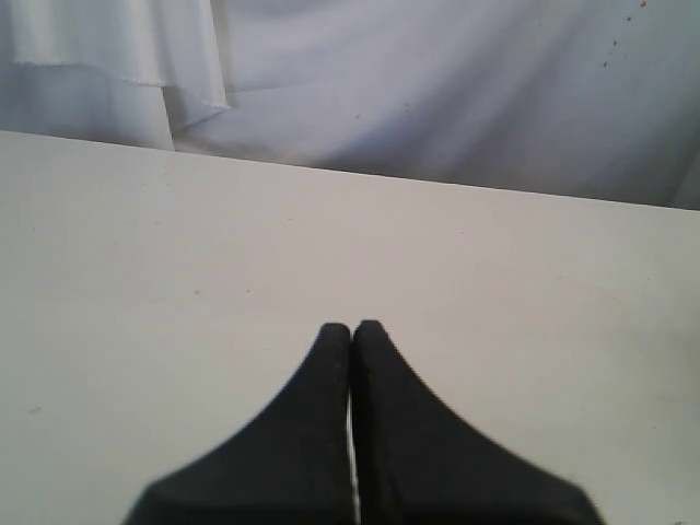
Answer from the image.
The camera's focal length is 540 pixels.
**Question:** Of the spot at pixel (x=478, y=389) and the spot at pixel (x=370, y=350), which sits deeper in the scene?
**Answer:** spot at pixel (x=478, y=389)

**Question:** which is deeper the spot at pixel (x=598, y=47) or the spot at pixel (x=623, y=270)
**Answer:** spot at pixel (x=598, y=47)

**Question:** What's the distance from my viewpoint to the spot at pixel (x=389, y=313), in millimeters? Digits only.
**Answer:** 453

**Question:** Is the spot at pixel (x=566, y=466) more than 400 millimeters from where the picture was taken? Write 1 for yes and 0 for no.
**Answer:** 0

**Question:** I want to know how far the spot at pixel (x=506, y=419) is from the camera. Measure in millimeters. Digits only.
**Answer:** 364

